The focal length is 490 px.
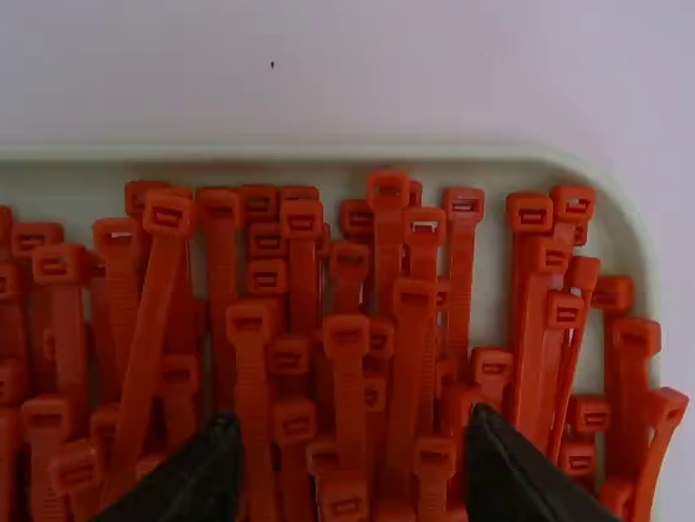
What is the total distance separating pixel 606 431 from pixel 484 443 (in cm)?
5.7

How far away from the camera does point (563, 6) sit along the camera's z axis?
0.127 m

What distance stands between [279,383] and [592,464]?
8.1 cm

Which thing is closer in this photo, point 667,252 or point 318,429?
point 318,429

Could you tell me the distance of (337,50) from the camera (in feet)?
0.397

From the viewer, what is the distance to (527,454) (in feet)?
0.237

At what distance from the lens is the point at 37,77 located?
0.113 meters

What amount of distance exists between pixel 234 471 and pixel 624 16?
0.486 ft

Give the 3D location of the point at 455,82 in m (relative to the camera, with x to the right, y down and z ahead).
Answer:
(0.028, -0.046, 0.125)

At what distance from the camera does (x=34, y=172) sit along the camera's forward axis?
10.7 cm

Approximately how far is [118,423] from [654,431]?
11.8 cm

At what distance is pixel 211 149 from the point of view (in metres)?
0.109

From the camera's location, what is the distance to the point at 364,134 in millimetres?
121

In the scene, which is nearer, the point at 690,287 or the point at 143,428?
the point at 143,428

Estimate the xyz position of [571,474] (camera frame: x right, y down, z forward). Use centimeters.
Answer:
(5.5, 5.2, 11.8)

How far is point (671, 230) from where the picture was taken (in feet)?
0.432
